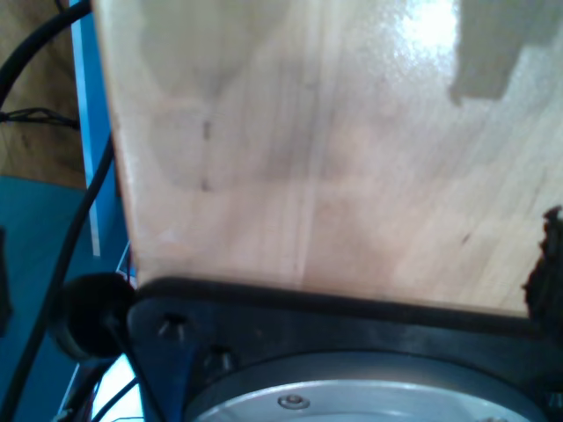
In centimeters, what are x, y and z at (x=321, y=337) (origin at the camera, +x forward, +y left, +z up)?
(13.8, -1.1, -3.1)

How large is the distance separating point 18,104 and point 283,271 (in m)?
1.05

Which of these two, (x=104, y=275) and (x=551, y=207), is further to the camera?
(x=104, y=275)

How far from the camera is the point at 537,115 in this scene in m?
0.10

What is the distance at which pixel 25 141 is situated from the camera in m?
1.07

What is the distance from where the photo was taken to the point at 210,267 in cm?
13.2

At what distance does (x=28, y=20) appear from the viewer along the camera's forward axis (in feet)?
3.11

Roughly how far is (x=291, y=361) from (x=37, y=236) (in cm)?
104.7

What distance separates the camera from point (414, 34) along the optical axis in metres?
0.09

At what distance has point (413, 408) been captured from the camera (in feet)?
0.47

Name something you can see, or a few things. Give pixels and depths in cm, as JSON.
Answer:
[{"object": "pale wooden desk", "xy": [334, 149], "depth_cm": 10.7}]

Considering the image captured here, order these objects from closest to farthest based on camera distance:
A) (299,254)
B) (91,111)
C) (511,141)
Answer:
(511,141)
(299,254)
(91,111)

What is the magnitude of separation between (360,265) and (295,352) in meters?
0.03

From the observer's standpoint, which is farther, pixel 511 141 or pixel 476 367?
pixel 476 367

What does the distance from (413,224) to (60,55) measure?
981mm

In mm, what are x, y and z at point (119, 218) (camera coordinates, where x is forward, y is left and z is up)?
(1166, 348, -9)

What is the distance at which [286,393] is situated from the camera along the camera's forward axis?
0.14m

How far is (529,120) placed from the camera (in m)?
0.10
